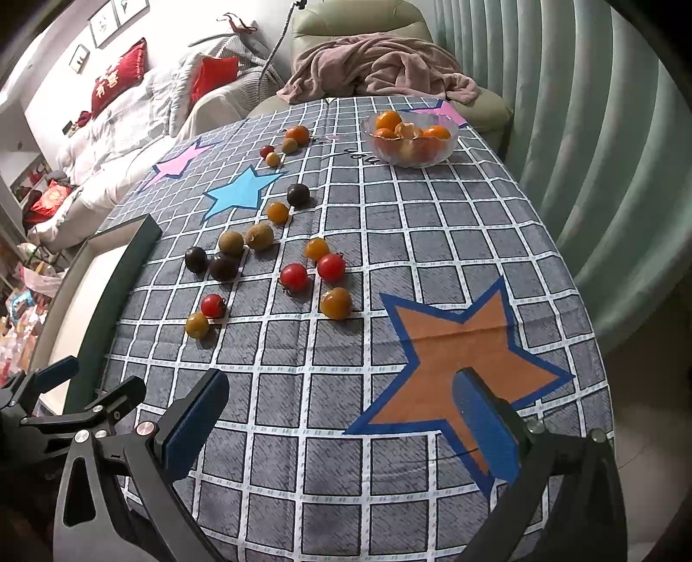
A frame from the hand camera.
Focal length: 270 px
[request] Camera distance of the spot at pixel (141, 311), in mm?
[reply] Around 229mm.
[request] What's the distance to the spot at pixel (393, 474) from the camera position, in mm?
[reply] Around 127mm.
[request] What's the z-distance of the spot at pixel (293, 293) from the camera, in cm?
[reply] Around 21.1cm.
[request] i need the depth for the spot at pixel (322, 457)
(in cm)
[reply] Around 13.8cm.
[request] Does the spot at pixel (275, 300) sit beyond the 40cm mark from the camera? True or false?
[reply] False.
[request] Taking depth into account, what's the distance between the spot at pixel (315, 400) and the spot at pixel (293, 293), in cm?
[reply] Around 8.8cm.
